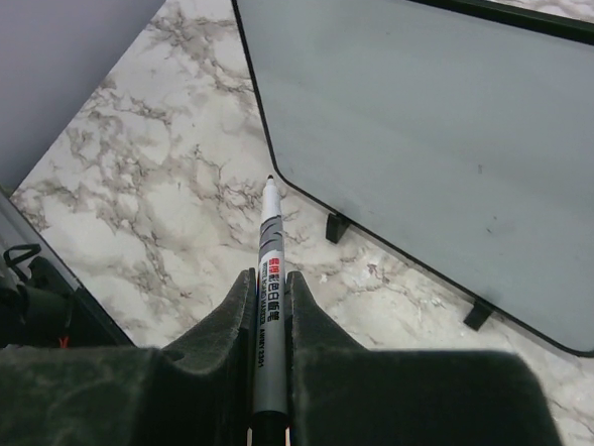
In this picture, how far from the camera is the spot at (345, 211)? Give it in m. about 0.359 metres
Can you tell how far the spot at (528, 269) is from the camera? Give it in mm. about 248 millimetres
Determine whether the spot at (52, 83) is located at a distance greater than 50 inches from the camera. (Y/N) N
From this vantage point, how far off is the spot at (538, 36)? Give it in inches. about 6.3 inches
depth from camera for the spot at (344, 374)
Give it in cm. about 3.3 centimetres
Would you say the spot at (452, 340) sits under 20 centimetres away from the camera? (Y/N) N
